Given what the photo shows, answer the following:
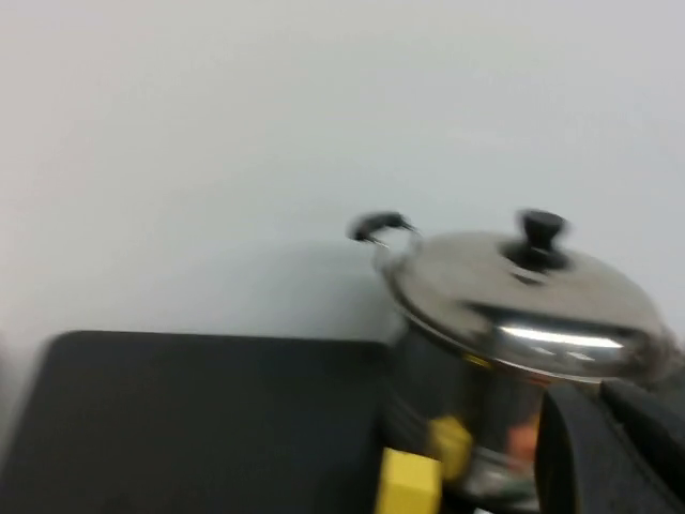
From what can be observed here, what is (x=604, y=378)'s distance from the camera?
1.481ft

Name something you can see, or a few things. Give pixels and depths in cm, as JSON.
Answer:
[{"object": "lid", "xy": [535, 301], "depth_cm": 47.6}, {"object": "pot", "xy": [471, 411], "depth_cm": 47.7}]

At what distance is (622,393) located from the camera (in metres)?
0.107

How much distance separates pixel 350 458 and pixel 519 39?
41.6 cm

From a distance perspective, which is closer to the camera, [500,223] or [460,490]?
[460,490]

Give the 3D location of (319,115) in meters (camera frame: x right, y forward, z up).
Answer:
(-0.018, 0.614, 0.143)

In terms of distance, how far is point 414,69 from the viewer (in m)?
0.612

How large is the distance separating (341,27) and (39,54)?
26.2 centimetres

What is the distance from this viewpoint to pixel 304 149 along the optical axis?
0.625 meters

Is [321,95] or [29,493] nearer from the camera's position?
[29,493]

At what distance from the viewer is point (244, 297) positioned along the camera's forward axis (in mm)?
677

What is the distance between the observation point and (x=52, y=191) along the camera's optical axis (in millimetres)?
602

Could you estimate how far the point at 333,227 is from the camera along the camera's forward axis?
0.662 metres

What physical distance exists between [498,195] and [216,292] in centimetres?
31.1

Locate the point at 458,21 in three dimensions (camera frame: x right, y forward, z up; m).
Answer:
(0.111, 0.602, 0.226)

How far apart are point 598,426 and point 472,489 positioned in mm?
428

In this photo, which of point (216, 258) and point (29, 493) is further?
point (216, 258)

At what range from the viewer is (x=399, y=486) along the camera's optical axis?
0.453m
